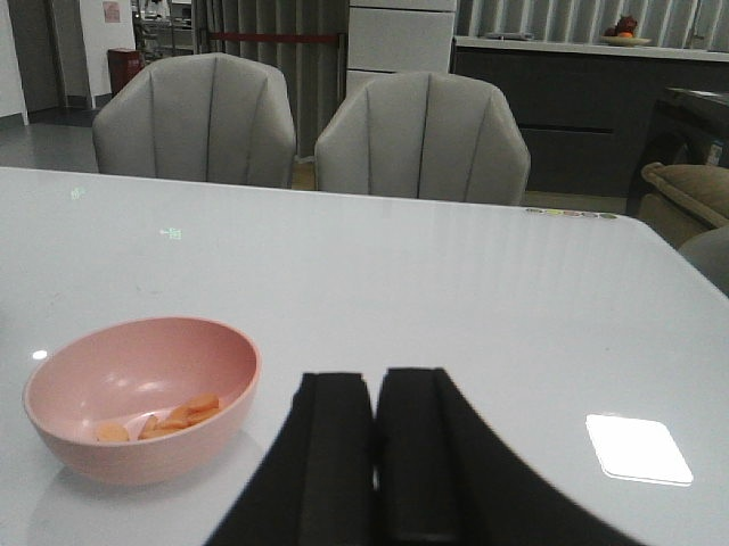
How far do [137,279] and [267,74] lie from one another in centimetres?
88.8

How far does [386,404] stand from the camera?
3.89 inches

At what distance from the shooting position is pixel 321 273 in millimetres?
628

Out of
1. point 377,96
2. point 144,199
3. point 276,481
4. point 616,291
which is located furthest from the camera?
point 377,96

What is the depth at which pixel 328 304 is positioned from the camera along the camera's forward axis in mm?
561

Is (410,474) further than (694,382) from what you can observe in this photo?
No

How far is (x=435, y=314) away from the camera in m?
0.553

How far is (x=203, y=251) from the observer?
664 millimetres

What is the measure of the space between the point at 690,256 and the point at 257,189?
2.060ft

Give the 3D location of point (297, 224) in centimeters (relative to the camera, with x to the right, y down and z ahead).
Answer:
(-8.7, -4.8, 76.9)

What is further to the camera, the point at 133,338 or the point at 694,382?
the point at 694,382

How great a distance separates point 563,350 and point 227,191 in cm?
58.8

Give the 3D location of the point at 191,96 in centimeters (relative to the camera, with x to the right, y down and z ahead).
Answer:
(-41.3, -39.8, 137.2)

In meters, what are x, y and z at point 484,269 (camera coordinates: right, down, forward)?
(0.146, 0.011, 0.663)

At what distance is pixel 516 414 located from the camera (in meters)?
0.417

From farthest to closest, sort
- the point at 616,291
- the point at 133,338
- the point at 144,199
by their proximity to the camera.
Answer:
the point at 144,199 → the point at 616,291 → the point at 133,338

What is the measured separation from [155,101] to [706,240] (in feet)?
3.870

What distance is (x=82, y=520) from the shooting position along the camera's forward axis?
31.0cm

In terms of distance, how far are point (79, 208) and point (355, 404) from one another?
79.1 cm

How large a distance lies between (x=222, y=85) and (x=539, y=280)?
101.5 cm

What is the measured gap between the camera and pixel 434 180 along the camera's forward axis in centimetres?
130.9

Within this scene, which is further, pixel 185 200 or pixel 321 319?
pixel 185 200

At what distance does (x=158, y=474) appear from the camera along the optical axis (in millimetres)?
301
